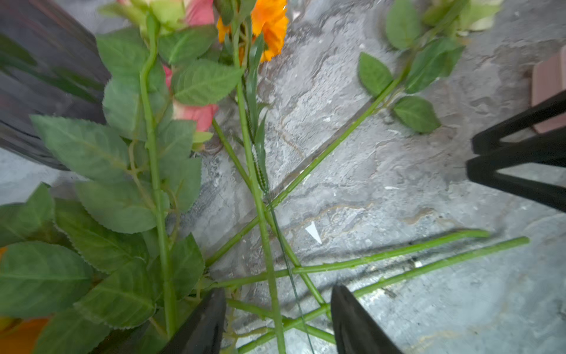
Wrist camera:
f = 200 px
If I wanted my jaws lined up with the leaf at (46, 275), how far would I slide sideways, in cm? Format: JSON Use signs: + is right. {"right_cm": -14.4}
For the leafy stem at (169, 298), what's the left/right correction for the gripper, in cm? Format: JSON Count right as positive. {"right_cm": -6.9}
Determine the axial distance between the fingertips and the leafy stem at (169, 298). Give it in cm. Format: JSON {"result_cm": 1.9}
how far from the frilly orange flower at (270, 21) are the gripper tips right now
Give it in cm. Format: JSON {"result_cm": 19.8}
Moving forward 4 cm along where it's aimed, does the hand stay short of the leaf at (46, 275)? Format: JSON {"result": false}
